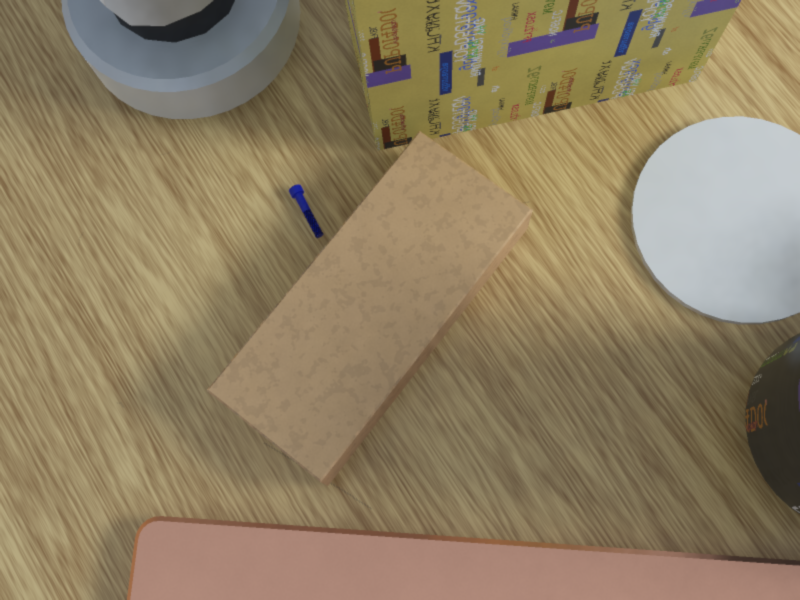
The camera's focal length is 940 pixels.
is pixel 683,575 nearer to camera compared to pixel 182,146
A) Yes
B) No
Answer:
A
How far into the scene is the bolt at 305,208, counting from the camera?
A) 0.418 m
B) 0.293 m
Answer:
A
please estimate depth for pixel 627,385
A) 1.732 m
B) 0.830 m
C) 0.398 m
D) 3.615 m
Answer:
C
